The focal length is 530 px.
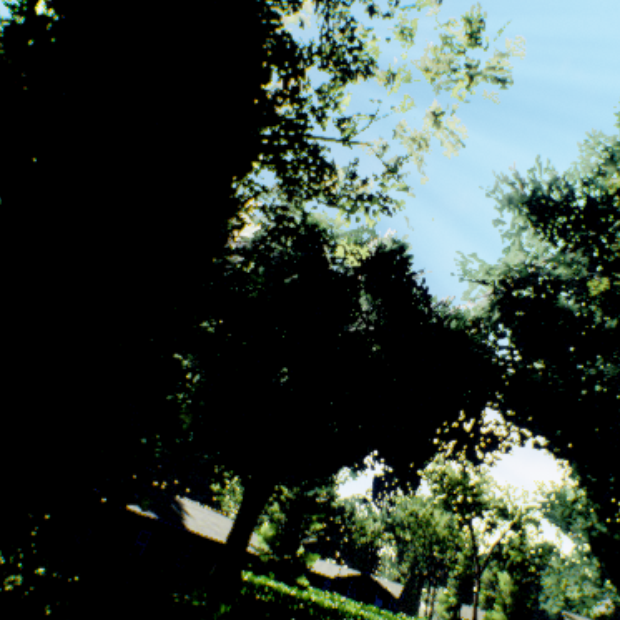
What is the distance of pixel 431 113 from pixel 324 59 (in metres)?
2.97

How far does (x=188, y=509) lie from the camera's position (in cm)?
4414

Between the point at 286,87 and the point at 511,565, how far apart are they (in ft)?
184

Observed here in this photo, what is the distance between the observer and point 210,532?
41.3 meters

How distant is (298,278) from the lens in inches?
1366

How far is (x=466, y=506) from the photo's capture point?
58.9 meters

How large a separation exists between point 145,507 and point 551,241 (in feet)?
89.6

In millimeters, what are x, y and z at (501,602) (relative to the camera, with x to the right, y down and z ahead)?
(23680, 36131, 61756)

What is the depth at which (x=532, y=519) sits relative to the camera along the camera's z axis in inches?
2252

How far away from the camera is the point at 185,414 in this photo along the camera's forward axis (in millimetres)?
18036

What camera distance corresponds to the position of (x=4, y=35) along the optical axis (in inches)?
594

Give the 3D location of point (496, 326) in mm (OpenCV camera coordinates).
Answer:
(11907, 1104, 32465)

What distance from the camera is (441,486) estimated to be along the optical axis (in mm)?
56806

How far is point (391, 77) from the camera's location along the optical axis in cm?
1287

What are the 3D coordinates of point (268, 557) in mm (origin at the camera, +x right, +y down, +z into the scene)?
(-4665, 30028, 64183)
